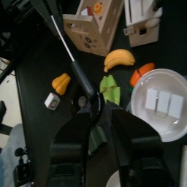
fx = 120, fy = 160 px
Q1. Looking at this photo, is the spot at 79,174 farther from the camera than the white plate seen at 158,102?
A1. no

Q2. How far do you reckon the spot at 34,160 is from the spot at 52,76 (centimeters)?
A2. Looks like 26.7 cm.

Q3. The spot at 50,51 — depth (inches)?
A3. Depth: 22.6 in.

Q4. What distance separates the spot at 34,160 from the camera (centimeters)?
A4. Its depth is about 44.8 cm.

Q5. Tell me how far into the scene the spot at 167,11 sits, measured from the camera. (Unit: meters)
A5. Around 0.354 m.

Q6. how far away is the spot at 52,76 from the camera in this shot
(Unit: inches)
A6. It's 20.4 in away.

